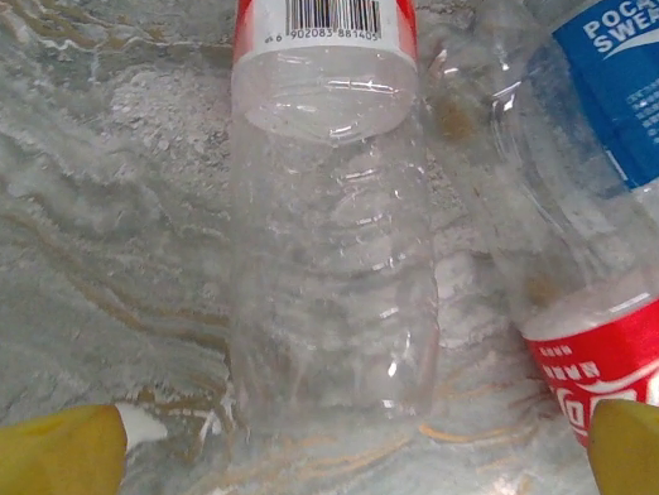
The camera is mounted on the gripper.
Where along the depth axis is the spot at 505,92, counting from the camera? 196 millimeters
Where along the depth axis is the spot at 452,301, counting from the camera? 202 millimeters
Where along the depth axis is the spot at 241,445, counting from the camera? 173 millimeters
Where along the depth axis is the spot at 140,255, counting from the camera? 178 millimeters
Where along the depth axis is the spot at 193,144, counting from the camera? 191 millimeters
